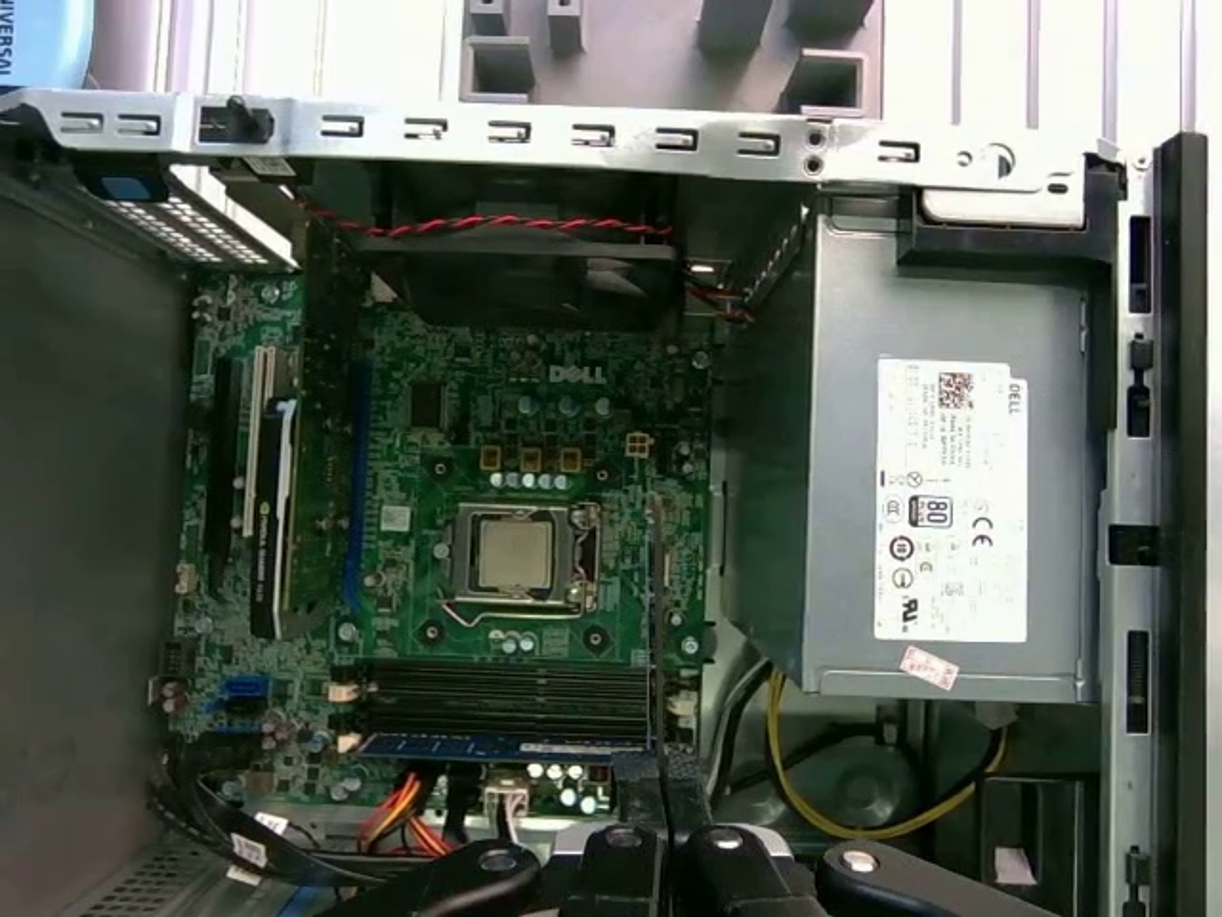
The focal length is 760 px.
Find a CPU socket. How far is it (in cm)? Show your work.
Location: (524, 558)
Opposite edges: (453, 563), (596, 563)
Apparent size = 596 - 453 = 143 px
Real size ~ 6.5 cm
Distance from the camera = focal length * real size / apparent size = 760 * 6.5 / 143 = 34.5 cm
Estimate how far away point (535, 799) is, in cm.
33.7
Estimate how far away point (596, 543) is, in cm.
34.6
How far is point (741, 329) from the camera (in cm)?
33.4
